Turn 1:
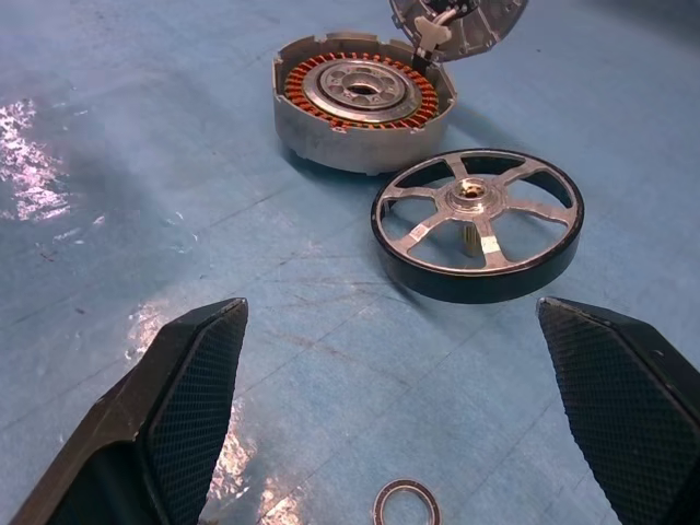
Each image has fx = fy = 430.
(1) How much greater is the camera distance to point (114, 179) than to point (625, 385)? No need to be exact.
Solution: Depth difference is 14 cm.
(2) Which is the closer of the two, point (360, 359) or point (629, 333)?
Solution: It looks like point (629, 333) is nearer.
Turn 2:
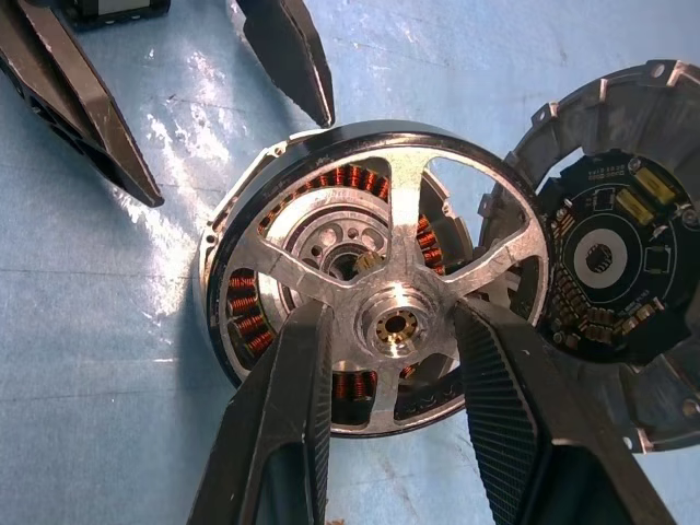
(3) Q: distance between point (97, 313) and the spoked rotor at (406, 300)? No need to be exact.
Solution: Looks like 11 cm.
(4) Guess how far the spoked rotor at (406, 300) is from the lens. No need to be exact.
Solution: About 9 cm from the camera.
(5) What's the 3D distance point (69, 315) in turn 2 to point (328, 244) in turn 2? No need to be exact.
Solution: About 9 cm apart.
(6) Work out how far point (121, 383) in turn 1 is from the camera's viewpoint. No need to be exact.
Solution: Roughly 7 cm from the viewpoint.
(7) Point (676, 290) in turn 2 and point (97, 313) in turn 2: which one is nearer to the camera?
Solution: Point (676, 290) in turn 2.
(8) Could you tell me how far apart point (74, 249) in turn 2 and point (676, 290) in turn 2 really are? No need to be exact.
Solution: Roughly 17 cm in a straight line.
